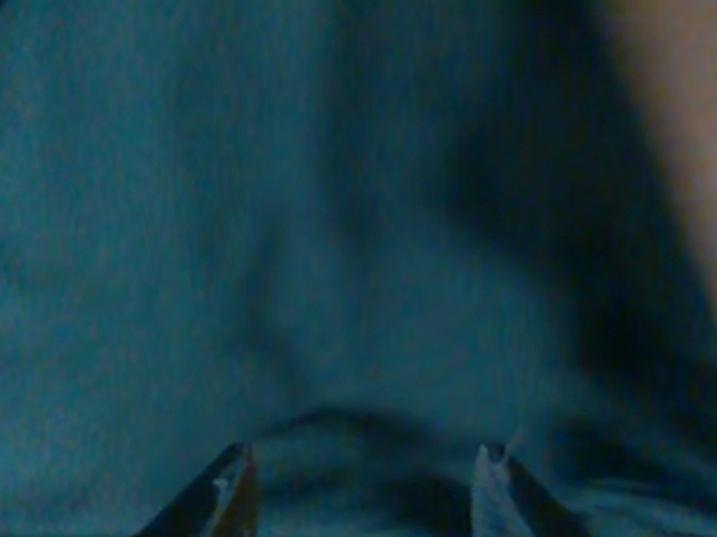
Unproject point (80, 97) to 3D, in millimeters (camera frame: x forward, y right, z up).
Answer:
(223, -105, 65)

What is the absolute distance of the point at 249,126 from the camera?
0.189 meters

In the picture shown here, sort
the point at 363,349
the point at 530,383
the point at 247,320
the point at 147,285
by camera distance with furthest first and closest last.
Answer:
the point at 147,285, the point at 247,320, the point at 363,349, the point at 530,383

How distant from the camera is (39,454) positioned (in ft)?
0.814

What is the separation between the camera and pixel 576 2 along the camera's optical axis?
14.0cm

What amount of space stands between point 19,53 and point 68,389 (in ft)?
0.448

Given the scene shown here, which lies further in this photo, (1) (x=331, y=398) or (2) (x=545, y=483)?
(1) (x=331, y=398)

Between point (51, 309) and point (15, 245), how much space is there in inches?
1.22

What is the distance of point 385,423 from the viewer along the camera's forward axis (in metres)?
0.172

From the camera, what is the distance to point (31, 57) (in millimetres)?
234

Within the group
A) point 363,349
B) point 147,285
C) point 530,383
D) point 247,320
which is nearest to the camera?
point 530,383

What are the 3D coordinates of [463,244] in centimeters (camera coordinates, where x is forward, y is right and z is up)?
(15.8, 2.8, 0.7)

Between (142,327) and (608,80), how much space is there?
17.4 cm

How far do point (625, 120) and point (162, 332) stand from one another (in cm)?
16.5

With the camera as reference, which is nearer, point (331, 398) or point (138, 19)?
point (331, 398)

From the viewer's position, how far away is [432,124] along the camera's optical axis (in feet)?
0.523

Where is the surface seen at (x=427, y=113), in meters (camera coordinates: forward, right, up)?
(0.160, 0.019, 0.042)

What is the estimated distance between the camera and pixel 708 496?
0.438ft

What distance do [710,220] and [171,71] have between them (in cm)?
16.8

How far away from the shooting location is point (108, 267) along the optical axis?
22.4 centimetres

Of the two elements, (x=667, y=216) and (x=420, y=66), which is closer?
(x=667, y=216)

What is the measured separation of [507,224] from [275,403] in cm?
9.4

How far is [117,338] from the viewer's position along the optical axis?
0.225 m
